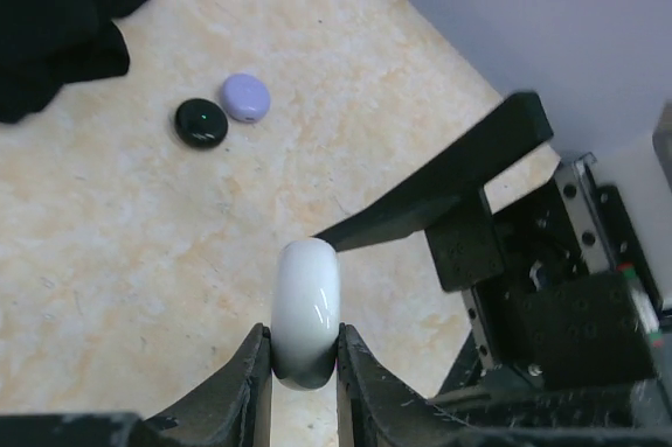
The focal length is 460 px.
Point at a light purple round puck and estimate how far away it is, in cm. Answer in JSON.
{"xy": [244, 96], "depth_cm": 43.5}
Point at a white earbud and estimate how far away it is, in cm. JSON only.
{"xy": [304, 327], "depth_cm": 12.5}
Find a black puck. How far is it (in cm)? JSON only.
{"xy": [200, 120], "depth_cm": 40.5}
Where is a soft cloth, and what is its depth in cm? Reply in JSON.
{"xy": [0, 55], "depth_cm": 31.3}
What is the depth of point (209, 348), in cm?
36.2
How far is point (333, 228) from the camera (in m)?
0.217
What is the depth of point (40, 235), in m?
0.338
